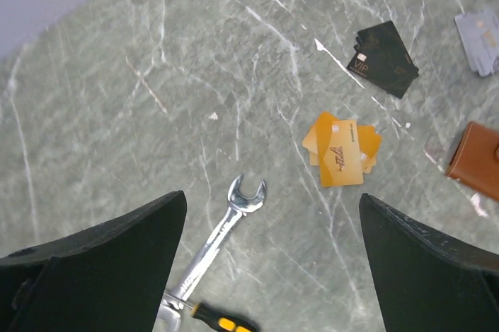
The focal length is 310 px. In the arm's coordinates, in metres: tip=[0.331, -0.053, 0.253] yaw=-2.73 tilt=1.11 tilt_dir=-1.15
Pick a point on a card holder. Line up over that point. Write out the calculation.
Card holder: at (490, 153)
Where the gripper would land: (285, 221)
Gap right in the image ≈ 0.256 m
Gap up in the image ≈ 0.084 m
Image right, in the arm's axes = (cos(yaw), sin(yaw)) = (cos(-2.73), sin(-2.73)) = (-0.916, -0.400)
Image up, in the arm's axes = (-sin(yaw), cos(yaw)) = (0.400, -0.916)
Move = gap right * image right + gap up * image up = 0.256 * (-0.916, -0.400) + 0.084 * (0.400, -0.916) = (-0.201, -0.179) m
Target = tip + move = (0.331, -0.053) + (-0.201, -0.179) = (0.130, -0.232) m
Length of the move = sqrt((-0.201)^2 + (-0.179)^2) = 0.269 m
Already lined up (within 0.02 m)? 0.269 >= 0.02, so no
